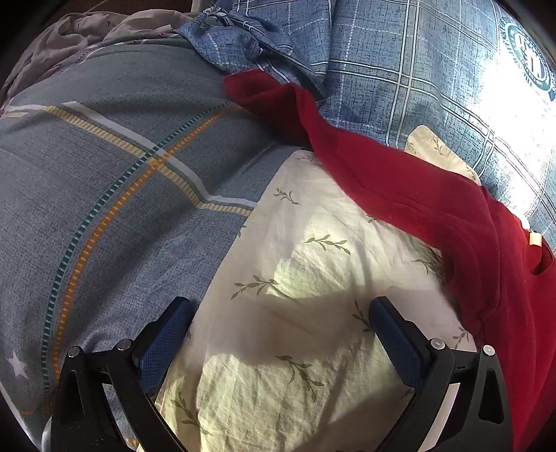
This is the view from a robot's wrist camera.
Is point (226, 369) more in the foreground than point (306, 245)? Return a boolean. Answer: True
Does the gap between the lens and point (226, 278) exceed 8.6 cm? Return a boolean. Answer: True
What's the range from the camera to point (133, 291)? Tell me briefly. Answer: About 9.9 cm.
Where along the depth axis is point (447, 214), counting from the camera? Tell me briefly. Answer: Point (447, 214) sits about 10.3 cm away.
Please tell me the depth of point (435, 305) as seen from the camera. Tell me briefly. Answer: 9.2 cm.
Find the real distance, not the image one, between point (226, 278) and point (226, 369). Tell me briefly. Answer: I get 4.8 cm.
